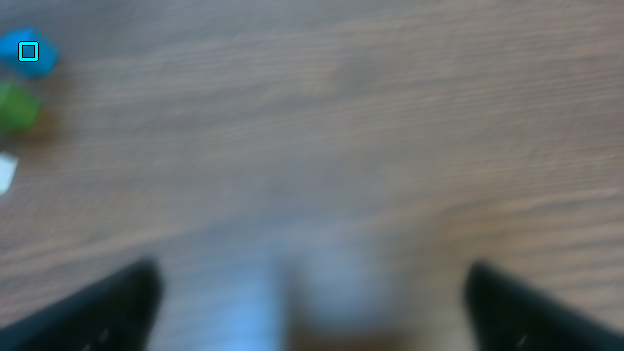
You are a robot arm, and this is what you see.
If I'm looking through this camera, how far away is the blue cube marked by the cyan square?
27.5 cm.

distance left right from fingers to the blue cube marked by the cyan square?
24.8 cm to the left.

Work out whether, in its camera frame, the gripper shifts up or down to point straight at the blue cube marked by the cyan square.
Up.

